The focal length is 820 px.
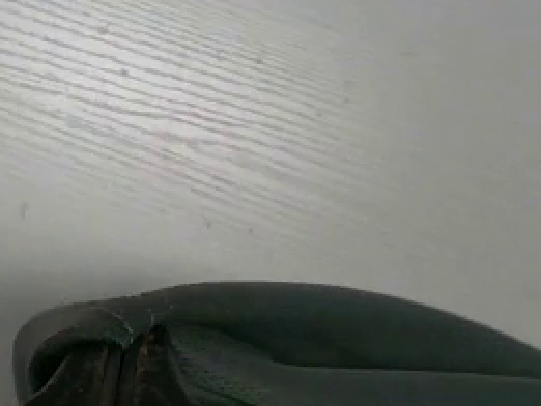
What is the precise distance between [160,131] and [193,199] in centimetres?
3.3

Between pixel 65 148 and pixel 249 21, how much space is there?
96 mm

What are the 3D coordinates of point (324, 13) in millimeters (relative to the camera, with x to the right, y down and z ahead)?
(22, -82, 366)

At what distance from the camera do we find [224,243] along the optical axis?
35.6cm

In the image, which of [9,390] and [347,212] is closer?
[9,390]

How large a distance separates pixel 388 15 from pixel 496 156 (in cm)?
8.2

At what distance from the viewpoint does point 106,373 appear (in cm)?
11.1

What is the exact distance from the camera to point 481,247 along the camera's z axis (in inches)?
15.44

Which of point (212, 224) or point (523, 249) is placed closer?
point (212, 224)

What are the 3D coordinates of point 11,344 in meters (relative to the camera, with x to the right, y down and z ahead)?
(-0.109, 0.060, 0.330)

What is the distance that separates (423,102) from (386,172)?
0.036 m

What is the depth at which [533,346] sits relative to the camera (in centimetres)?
40.3

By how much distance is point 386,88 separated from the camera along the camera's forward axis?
1.232ft

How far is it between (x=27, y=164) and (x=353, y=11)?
0.514 feet

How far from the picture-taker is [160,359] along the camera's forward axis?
11.9 centimetres

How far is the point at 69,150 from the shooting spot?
33.5cm

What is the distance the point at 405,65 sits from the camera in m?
0.378

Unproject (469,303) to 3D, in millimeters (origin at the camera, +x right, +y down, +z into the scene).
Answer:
(91, 47, 391)

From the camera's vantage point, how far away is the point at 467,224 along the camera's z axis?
0.390 metres

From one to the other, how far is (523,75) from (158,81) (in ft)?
0.557
